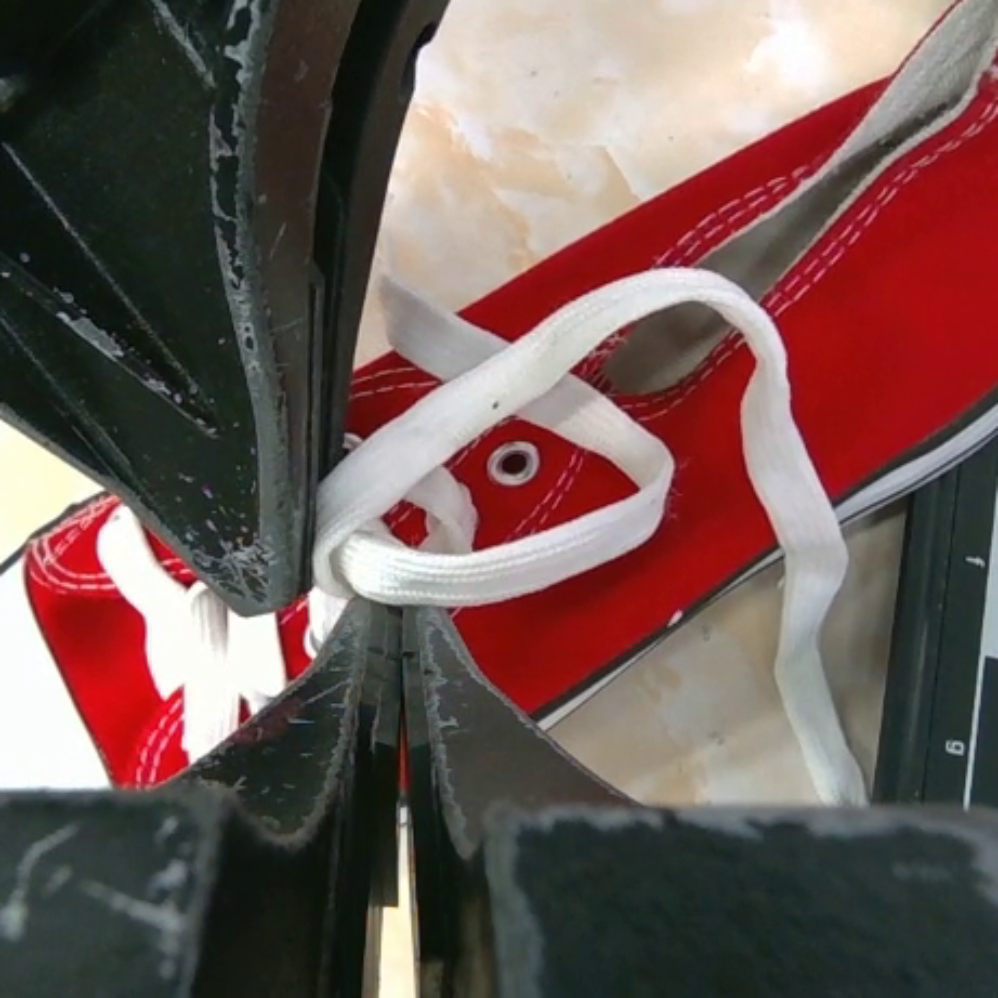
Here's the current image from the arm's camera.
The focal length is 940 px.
If the image were rotated 180 degrees, which side of the white shoelace at pixel (211,650) would the red canvas shoe at pixel (834,252) be on, right or left?
left
If the white shoelace at pixel (211,650) is towed to the left on screen, is it being pulled toward the red canvas shoe at pixel (834,252)?
no
Going from the bottom of the image toward the top, which do you get to later: the white shoelace at pixel (211,650) or the red canvas shoe at pixel (834,252)?
the red canvas shoe
